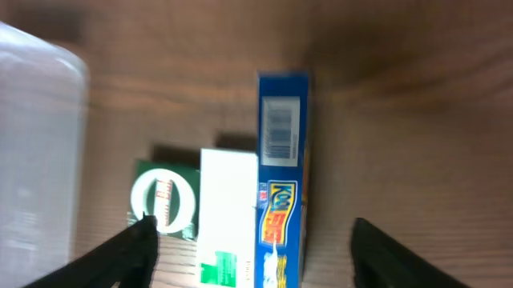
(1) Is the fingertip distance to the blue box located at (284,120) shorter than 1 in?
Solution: no
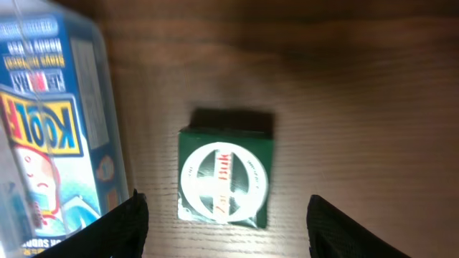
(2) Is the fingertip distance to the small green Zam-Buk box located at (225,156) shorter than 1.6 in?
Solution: no
